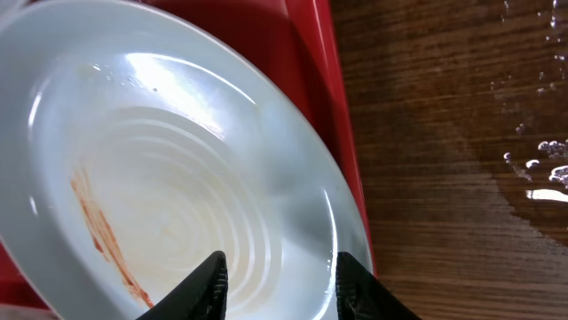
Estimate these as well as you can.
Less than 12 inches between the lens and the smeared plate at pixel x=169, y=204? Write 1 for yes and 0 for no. 1
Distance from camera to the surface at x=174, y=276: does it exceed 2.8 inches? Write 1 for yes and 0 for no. 1
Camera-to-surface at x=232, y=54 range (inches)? 3.8 inches
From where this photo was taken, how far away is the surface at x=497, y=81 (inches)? 3.2 inches
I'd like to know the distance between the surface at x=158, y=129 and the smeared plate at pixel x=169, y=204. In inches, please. 1.4 inches
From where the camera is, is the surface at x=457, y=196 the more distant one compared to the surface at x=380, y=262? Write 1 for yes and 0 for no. 0
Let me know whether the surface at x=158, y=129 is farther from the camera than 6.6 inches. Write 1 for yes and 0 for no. 0
